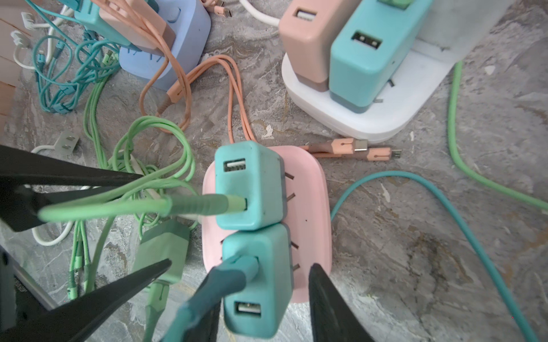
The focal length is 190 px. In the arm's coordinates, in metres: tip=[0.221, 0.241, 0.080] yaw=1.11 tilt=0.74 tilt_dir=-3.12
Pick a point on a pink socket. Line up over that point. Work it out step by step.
Pink socket: pixel (308, 207)
Going straight down, the gripper lands at: (259, 276)
Error right in the image ~ 0.020 m
Error up in the image ~ 0.030 m
Image right, in the arm's axes = (cos(yaw), sin(yaw)) = (cos(1.11), sin(1.11)) = (0.445, 0.896)
Image up, in the arm's axes = (-sin(yaw), cos(yaw)) = (-0.896, 0.445)
Move = error right * image right + error up * image up = 0.020 * (0.445, 0.896) + 0.030 * (-0.896, 0.445) = (-0.018, 0.031) m
New position = tip + move = (0.221, 0.241) + (-0.018, 0.031) = (0.203, 0.272) m
Distance to move = sqrt((-0.018)**2 + 0.031**2) = 0.036 m
Lined up before the move (within 0.02 m)? 0.036 >= 0.02, so no
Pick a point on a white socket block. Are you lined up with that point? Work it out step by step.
White socket block: pixel (355, 118)
Going straight down, the gripper lands at: (259, 276)
Error right in the image ~ 0.052 m
Error up in the image ~ 0.083 m
Image right, in the arm's axes = (cos(yaw), sin(yaw)) = (cos(1.11), sin(1.11)) = (0.445, 0.896)
Image up, in the arm's axes = (-sin(yaw), cos(yaw)) = (-0.896, 0.445)
Move = error right * image right + error up * image up = 0.052 * (0.445, 0.896) + 0.083 * (-0.896, 0.445) = (-0.051, 0.084) m
New position = tip + move = (0.221, 0.241) + (-0.051, 0.084) = (0.170, 0.325) m
Distance to move = sqrt((-0.051)**2 + 0.084**2) = 0.098 m
Lined up (within 0.02 m)? 0.098 >= 0.02, so no
